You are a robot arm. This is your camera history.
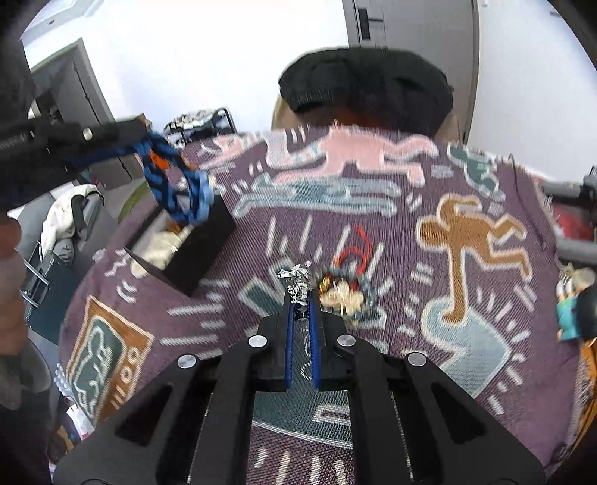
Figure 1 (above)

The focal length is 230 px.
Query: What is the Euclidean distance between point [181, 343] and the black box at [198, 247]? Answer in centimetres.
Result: 11.1 cm.
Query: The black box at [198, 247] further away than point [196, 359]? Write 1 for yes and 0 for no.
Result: 1
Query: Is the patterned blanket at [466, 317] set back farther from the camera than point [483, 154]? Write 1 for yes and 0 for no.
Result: 0
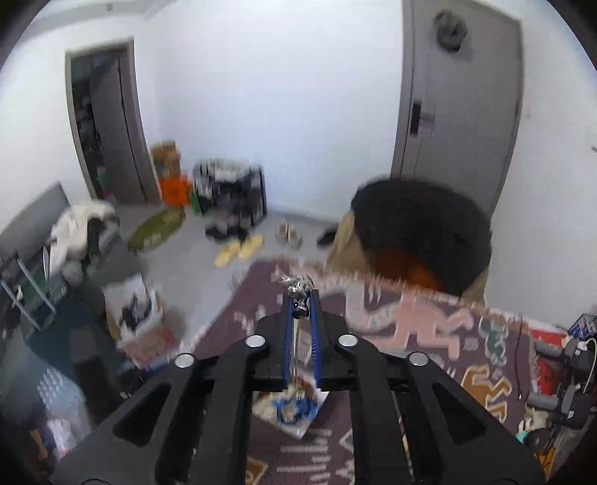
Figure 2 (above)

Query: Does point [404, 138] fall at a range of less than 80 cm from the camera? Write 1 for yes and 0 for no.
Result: 0
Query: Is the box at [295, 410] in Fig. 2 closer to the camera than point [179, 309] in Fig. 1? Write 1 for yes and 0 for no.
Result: 0
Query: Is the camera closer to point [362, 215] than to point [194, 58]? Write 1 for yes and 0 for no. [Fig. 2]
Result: 1
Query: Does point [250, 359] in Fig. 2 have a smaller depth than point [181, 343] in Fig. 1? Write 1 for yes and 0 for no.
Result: 1
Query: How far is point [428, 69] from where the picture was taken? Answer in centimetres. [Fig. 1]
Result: 40.8 cm.
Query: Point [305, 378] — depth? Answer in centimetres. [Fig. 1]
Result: 17.3 cm.
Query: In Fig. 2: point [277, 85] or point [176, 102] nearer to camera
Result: Point [277, 85].
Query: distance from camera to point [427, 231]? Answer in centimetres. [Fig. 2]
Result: 58.5 cm.
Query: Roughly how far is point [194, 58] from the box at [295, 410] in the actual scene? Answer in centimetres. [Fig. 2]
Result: 232.6 cm.
